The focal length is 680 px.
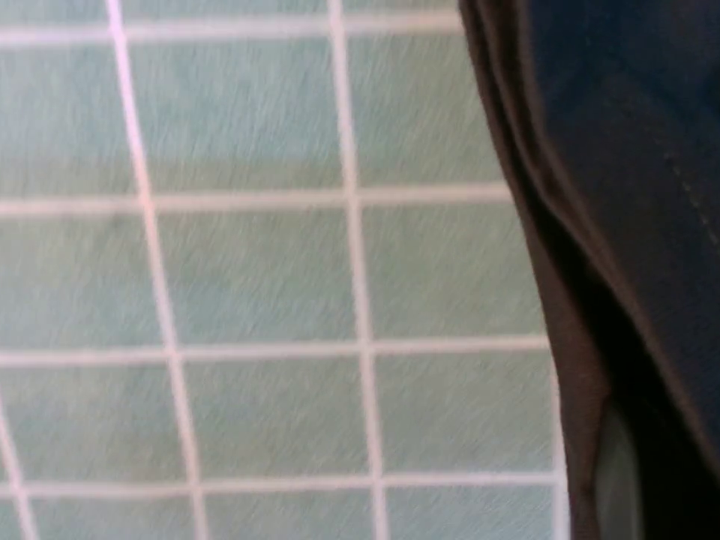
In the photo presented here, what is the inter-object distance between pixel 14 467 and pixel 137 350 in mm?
49

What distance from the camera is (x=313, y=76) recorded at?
14.8 centimetres

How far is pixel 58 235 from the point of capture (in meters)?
0.163

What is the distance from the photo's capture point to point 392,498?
0.581ft

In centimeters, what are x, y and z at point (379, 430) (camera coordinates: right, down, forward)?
(0.5, 4.1, 17.2)

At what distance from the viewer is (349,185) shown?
0.154 meters

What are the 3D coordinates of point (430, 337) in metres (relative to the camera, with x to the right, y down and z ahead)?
(0.017, 0.016, 0.163)

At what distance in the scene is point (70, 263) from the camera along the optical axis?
0.543ft

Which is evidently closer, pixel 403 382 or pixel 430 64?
pixel 430 64

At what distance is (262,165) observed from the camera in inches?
6.09

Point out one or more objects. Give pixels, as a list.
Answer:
- shirt (691, 248)

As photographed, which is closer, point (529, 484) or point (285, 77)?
point (285, 77)

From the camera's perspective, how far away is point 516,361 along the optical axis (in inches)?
6.41

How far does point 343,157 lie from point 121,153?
49mm

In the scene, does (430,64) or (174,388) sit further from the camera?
(174,388)

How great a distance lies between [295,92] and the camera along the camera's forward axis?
149 millimetres

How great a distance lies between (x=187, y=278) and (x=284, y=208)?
0.029 m

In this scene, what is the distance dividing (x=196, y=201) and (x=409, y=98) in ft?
0.176
